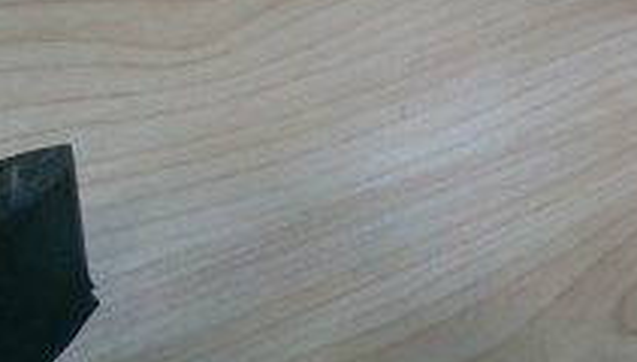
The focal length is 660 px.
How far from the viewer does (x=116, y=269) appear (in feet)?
0.396

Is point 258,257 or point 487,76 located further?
point 487,76

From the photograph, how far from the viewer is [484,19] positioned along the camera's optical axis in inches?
6.64

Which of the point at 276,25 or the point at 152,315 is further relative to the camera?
the point at 276,25

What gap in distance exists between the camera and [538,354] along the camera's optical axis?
0.402ft

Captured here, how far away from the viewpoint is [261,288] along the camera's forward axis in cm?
12.2

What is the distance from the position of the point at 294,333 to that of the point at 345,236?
0.022 metres

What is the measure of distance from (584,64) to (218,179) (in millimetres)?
98

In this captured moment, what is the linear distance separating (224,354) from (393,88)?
7.2cm

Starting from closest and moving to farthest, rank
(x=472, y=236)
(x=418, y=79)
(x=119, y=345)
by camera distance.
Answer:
(x=119, y=345)
(x=472, y=236)
(x=418, y=79)

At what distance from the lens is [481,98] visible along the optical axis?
0.154 m

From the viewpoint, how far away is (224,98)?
0.472 ft

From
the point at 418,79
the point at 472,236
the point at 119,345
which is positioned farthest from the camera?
the point at 418,79

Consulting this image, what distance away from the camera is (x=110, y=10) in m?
0.153

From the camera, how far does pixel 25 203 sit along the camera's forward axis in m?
0.074

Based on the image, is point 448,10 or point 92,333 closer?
point 92,333

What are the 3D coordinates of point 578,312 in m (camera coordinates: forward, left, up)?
(0.128, -0.051, -0.026)

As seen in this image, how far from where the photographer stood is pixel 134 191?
0.129m

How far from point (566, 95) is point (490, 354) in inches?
2.80

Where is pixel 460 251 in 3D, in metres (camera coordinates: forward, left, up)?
(0.132, -0.029, -0.014)

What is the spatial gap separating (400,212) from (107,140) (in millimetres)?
61

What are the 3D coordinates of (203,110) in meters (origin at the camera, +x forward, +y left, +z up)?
(0.142, 0.025, 0.015)

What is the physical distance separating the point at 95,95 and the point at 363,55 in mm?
61
